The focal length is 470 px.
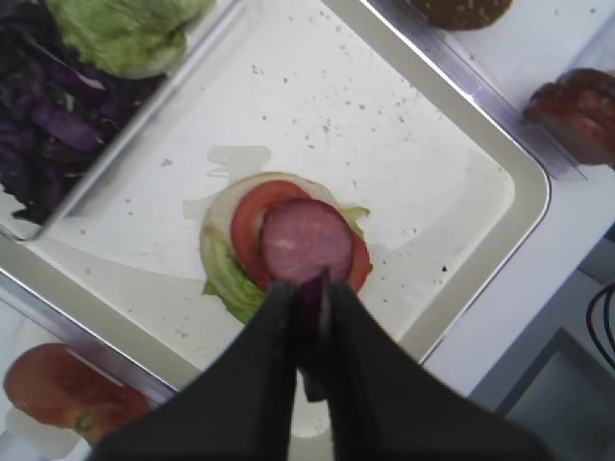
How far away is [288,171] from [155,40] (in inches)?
4.28

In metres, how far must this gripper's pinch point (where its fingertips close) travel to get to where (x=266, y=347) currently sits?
0.037

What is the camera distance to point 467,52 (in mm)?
306

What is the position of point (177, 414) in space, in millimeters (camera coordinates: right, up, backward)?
(-18, -28, -64)

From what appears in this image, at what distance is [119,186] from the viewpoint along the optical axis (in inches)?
11.39

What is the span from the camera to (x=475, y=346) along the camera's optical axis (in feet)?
1.099

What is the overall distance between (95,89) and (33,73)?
33 millimetres

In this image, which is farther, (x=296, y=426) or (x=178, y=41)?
(x=296, y=426)

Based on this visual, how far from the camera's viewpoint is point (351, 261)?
0.273m

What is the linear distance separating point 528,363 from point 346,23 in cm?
42.8

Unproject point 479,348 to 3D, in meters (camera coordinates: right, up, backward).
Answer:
(0.121, -0.099, -0.336)

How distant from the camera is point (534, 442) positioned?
0.054 meters

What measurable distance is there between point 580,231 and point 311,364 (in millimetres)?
289

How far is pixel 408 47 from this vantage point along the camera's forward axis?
290 mm

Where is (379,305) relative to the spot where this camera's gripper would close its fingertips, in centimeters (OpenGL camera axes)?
(4.7, -3.8, -19.9)

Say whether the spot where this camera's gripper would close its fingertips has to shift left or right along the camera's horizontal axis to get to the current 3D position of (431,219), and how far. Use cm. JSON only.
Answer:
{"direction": "right", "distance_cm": 8.2}

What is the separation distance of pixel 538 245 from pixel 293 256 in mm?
182

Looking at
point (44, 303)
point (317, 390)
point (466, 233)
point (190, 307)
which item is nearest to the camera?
point (317, 390)

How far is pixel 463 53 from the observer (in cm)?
30.4

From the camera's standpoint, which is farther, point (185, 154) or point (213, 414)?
point (185, 154)

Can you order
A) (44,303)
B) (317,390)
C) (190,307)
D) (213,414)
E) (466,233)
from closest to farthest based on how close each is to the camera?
1. (213,414)
2. (317,390)
3. (44,303)
4. (190,307)
5. (466,233)

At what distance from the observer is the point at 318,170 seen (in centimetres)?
30.5

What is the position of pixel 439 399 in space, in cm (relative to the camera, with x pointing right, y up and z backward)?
(1.9, -2.7, -6.7)

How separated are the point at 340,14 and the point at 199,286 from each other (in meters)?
0.193

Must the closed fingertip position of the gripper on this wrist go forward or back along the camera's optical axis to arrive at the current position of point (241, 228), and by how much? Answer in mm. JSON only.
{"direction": "forward", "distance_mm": 153}

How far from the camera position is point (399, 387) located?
0.232ft

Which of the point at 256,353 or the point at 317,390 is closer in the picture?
the point at 256,353
